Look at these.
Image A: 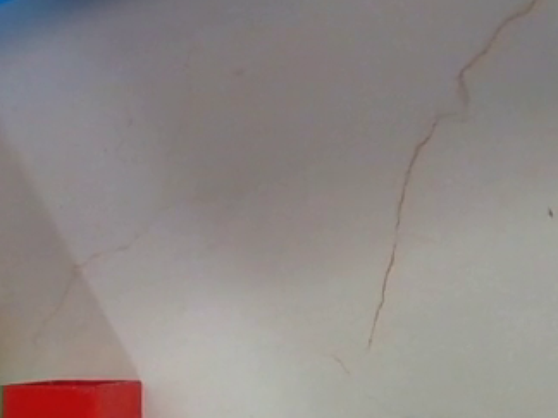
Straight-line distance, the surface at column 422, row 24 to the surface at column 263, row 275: 0.093 meters.
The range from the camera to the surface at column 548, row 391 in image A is 0.190 meters.
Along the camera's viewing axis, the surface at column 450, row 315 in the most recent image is 0.200 meters out.
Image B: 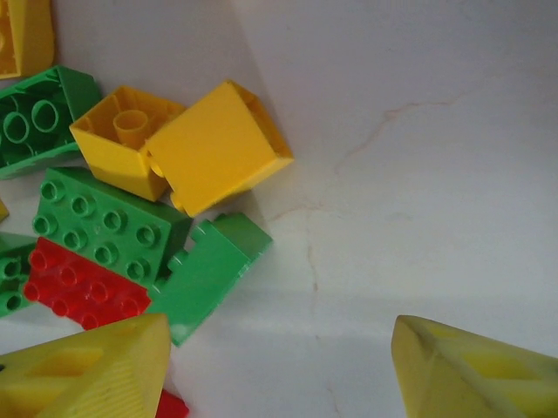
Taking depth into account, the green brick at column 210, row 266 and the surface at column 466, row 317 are 0.103 meters apart.
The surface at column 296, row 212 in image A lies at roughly 0.217 meters from the camera.
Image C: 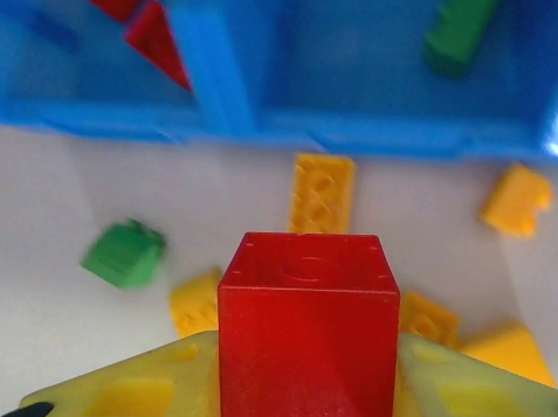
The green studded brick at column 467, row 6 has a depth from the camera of 0.227 meters.
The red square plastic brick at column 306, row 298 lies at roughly 0.080 meters from the camera.
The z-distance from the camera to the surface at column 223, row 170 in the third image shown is 0.291 meters.
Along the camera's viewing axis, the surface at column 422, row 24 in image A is 0.220 meters out.
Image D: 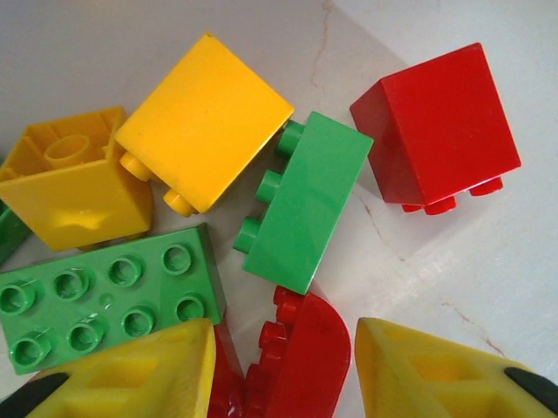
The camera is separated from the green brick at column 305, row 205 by 0.094 meters.
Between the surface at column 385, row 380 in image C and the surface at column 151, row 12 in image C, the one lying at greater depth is the surface at column 151, row 12 in image C.
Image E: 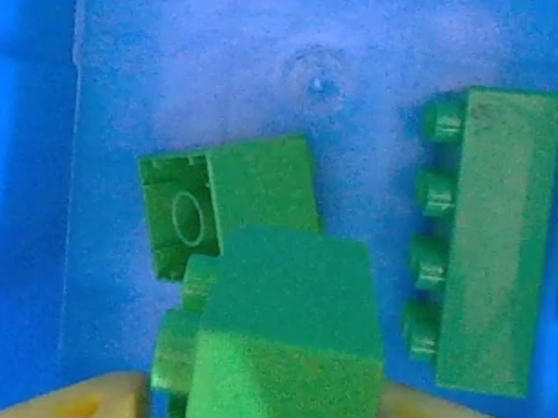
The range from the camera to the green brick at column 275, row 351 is 0.073 meters.
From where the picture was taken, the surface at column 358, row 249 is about 0.095 meters away.
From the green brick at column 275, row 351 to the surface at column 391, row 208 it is 0.112 meters.
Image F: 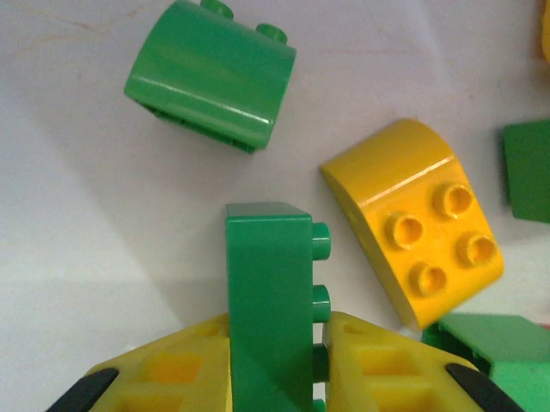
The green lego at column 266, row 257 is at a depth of 0.078 meters.
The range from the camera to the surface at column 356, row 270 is 0.113 meters.
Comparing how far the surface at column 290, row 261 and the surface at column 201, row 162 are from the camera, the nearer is the surface at column 290, row 261.
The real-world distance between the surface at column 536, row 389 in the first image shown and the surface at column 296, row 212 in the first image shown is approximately 0.087 meters.
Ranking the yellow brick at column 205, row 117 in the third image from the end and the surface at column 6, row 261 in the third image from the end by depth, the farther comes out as the surface at column 6, row 261 in the third image from the end.
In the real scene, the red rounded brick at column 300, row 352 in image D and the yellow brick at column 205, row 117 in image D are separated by 0.071 meters, point to point.
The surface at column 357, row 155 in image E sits 0.180 meters from the camera.
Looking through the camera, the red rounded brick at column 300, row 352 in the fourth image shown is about 0.098 meters away.
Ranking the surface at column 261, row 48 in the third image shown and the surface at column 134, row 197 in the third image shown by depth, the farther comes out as the surface at column 134, row 197 in the third image shown.
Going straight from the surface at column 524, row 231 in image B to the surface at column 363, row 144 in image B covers 0.068 meters.
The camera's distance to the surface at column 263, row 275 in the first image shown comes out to 0.215 meters.
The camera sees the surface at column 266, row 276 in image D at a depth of 0.094 meters.
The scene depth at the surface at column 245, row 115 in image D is 0.092 meters.
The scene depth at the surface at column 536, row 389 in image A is 0.190 meters.
